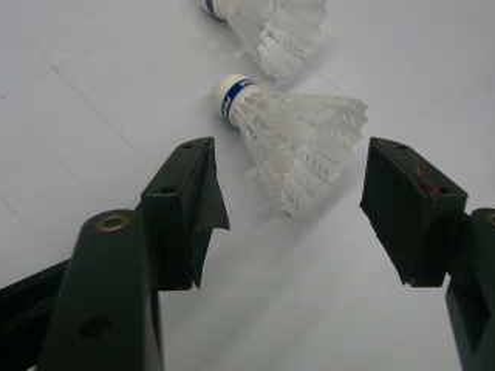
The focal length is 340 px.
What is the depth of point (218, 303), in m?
0.156
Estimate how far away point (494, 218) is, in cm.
7.7
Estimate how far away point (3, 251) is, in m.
0.149
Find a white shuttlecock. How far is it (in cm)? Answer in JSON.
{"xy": [299, 129], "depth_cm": 14.0}
